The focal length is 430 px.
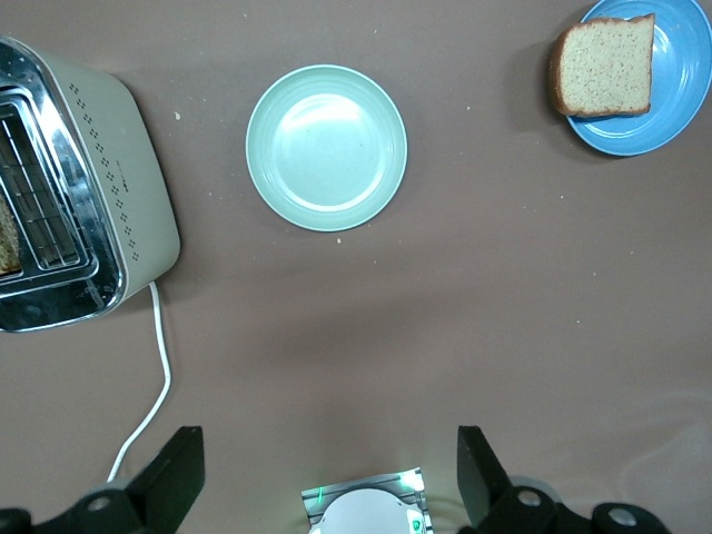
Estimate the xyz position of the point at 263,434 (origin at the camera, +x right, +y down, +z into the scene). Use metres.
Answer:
(-0.148, 0.249, 0.657)

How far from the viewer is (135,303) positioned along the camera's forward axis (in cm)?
58.7

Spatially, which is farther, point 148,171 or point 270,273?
point 270,273

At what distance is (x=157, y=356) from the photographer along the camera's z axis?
610 mm

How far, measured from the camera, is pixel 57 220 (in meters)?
0.392

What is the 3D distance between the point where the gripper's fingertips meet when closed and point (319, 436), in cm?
53.9

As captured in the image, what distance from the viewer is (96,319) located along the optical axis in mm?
589

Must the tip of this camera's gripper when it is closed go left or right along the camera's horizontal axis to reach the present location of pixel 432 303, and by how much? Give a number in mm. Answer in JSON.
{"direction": "right", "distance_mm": 115}

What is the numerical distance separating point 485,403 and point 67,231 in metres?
0.594

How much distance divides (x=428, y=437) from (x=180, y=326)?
0.413 metres

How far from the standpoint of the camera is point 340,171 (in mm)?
555

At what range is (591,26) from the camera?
49.8 centimetres

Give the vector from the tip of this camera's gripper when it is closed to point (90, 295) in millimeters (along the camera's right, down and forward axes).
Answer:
(-240, -40, 234)

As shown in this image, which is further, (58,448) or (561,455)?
(561,455)

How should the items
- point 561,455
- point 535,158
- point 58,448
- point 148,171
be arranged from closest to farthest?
point 148,171 < point 535,158 < point 58,448 < point 561,455

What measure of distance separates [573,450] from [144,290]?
2.332 feet

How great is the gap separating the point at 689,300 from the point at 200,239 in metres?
0.722

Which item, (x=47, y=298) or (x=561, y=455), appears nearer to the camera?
(x=47, y=298)

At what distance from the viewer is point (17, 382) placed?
0.604 metres

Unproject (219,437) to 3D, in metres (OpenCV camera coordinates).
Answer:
(-0.213, 0.253, 0.653)

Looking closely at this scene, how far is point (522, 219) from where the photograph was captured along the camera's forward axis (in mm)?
598

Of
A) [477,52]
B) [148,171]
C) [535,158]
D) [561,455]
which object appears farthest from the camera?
[561,455]

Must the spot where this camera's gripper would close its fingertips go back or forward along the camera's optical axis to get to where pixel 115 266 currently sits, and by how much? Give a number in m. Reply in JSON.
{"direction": "forward", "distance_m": 0.232}

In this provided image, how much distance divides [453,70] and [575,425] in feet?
1.887

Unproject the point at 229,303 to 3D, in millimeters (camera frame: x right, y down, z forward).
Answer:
(-180, 43, 598)

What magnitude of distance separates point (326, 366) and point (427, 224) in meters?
0.253

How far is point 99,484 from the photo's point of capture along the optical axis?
2.160 ft
